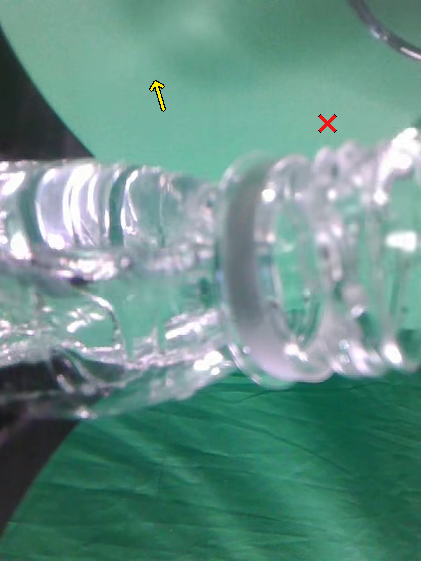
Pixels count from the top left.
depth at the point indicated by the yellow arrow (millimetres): 201
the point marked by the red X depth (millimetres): 212
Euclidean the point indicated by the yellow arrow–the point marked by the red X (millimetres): 84
